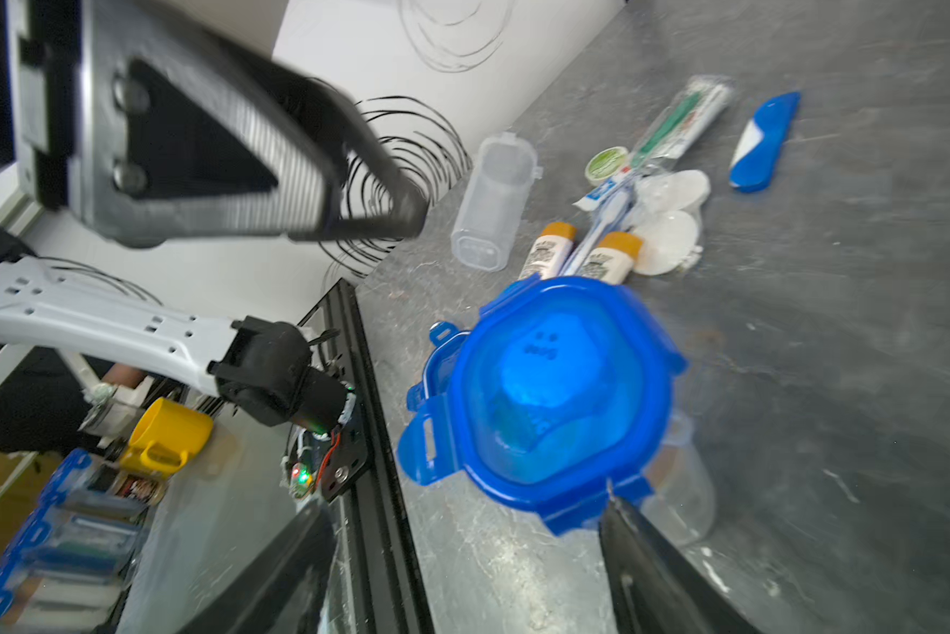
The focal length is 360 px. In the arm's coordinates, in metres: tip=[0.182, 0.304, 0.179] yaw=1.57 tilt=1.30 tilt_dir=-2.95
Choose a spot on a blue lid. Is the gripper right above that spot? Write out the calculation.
Blue lid: at (548, 416)
Spot straight below the gripper: (653, 606)
Offset right in the picture ≈ 0.016 m, ignoring height (the point only appears left of the landing spot because of the viewpoint)
Offset up in the picture ≈ 0.033 m
Picture right, in the arm's axes = (cos(yaw), sin(yaw)) = (cos(1.57), sin(1.57)) = (0.001, 1.000)
Picture up, in the arm's axes = (-sin(yaw), cos(yaw)) = (-1.000, 0.001)
Move = offset right × picture right + offset up × picture up = 0.016 × (0.001, 1.000) + 0.033 × (-1.000, 0.001) = (-0.033, 0.016) m
New position = tip + move = (0.182, 0.304) + (-0.033, 0.016) = (0.149, 0.320) m
Distance to move = √((-0.033)² + 0.016²) = 0.037 m
Lined up (within 0.02 m)? 0.037 ≥ 0.02, so no
